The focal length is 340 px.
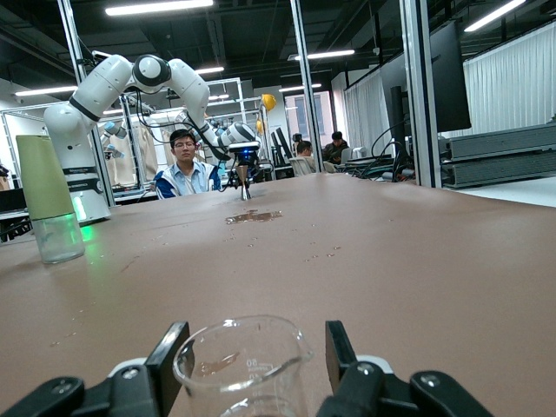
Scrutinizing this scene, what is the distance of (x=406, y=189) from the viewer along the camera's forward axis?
0.821m

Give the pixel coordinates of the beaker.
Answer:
(243, 356)

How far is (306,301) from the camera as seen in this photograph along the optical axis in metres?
0.301

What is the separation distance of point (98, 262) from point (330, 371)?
0.546m

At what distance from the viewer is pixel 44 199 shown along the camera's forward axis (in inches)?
23.30

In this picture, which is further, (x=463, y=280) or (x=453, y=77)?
(x=453, y=77)

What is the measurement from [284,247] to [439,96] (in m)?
0.895

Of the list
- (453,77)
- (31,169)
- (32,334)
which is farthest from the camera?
(453,77)

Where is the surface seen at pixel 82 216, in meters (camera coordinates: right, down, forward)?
(-0.661, 0.023, 1.120)

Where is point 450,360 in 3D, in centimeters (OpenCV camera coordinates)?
(9.8, 8.7, 19.2)

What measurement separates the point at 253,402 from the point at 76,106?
3.955ft

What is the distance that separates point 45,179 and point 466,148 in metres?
0.883

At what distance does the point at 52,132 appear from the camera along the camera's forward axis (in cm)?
103.9

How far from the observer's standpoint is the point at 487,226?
0.433 meters

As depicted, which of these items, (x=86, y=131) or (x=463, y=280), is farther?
(x=86, y=131)

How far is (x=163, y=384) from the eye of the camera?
0.396ft

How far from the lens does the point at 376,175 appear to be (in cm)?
136.4

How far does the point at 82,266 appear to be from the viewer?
558 millimetres
